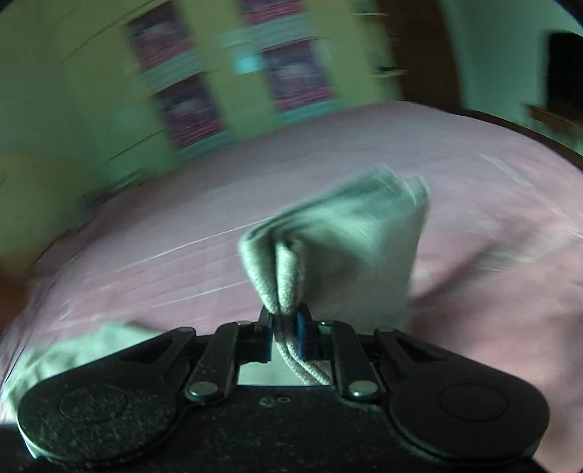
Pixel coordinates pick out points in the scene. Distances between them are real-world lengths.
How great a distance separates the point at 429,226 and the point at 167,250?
0.500 m

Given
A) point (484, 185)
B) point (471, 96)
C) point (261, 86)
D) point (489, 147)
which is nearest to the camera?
point (484, 185)

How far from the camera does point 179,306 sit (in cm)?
38.8

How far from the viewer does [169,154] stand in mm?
1767

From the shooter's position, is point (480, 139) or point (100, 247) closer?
point (480, 139)

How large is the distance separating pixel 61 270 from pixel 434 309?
1.073 m

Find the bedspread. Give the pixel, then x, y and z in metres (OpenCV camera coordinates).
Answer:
(492,226), at (0.288, -0.030, 0.301)

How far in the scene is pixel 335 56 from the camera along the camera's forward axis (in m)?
1.520

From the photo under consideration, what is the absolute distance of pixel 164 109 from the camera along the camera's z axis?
1.567 m

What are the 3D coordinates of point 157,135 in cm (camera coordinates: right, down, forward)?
(-94.3, -81.1, 166.8)

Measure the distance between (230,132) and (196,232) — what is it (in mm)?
1444

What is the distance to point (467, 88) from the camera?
6.859 ft

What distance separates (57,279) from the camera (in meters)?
0.671

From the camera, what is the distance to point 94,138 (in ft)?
5.125

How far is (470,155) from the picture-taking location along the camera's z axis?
0.450 metres

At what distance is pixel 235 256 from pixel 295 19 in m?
1.781

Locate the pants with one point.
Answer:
(339, 255)

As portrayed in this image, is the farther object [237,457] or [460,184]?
[460,184]

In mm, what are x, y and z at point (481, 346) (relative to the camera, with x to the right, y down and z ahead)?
(182, 94, 193)
